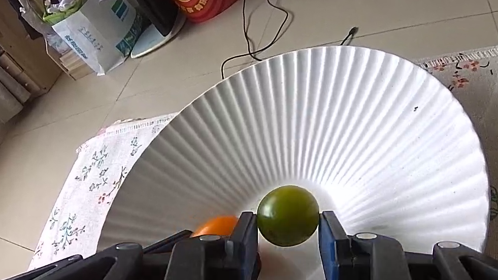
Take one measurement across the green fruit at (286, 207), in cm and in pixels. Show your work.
Physical span ≈ 2.2 cm
Edge pixels: (282, 186), (294, 246)
Span in pixels = √((294 − 282)² + (246 − 186)²) = 61 px
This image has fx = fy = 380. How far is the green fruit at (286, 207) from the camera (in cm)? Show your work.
Distance from the camera = focal length × physical span ÷ span in pixels = 380 × 2.2 ÷ 61 = 13.7 cm
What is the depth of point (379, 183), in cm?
16.6
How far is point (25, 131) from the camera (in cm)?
156.5
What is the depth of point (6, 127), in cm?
175.8
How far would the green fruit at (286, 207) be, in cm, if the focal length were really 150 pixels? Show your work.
Distance from the camera = focal length × physical span ÷ span in pixels = 150 × 2.2 ÷ 61 = 5.4 cm
